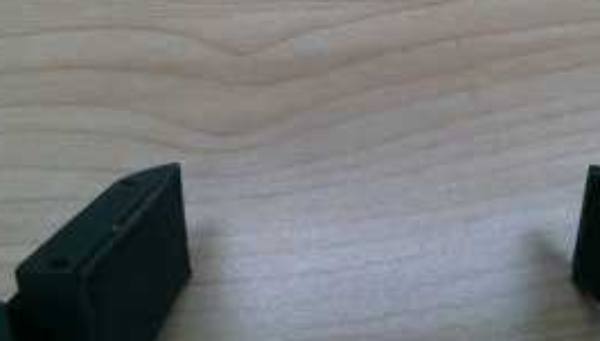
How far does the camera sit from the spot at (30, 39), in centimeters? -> 13.9
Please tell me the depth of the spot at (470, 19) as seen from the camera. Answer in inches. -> 5.2
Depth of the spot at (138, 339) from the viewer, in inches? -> 2.9
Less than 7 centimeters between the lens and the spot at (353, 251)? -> no
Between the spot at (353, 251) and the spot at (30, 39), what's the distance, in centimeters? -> 10.6
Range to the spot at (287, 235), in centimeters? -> 10.9
